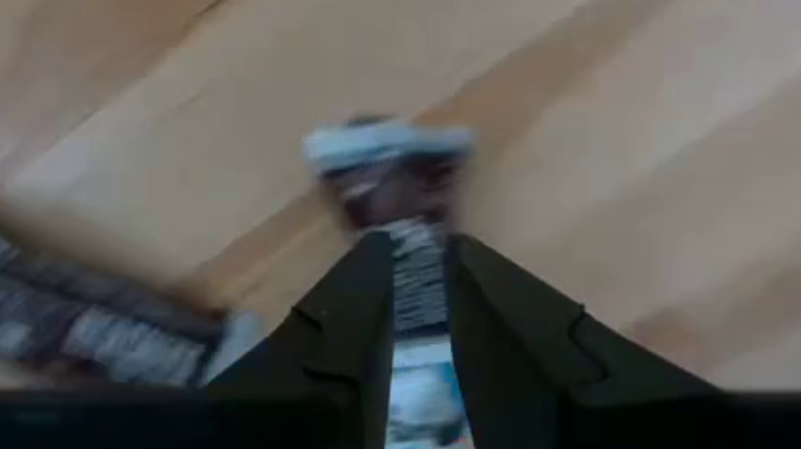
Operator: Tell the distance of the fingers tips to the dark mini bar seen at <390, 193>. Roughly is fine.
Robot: 1 inch
